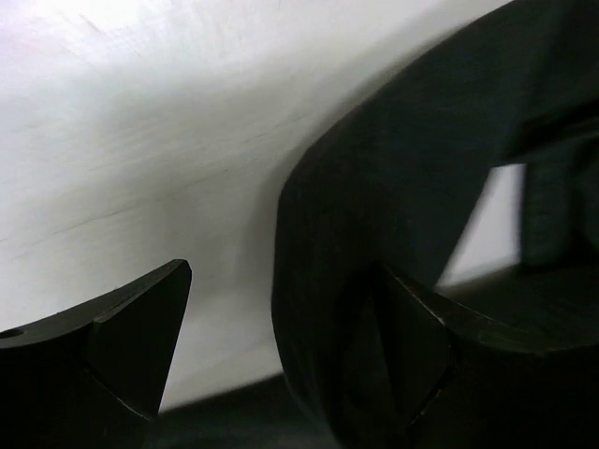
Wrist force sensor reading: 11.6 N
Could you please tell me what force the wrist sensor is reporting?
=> The wrist force sensor is reporting 11.6 N.
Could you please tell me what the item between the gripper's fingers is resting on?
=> On a pale, smooth surface
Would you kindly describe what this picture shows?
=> A blurry close-up shows two black gripper fingers at the bottom edge, with a dark, soft-looking piece of fabric lying on a pale surface between and beyond them.
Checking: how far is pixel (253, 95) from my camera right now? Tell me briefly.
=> 0.166 meters, roughly.
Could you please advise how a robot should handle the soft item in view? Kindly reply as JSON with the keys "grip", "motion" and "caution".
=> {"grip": "pinch a fold gently but firmly", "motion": "lift slowly and smoothly", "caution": "avoid snagging or dragging it"}
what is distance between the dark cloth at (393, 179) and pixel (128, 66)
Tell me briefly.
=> About 0.124 meters apart.
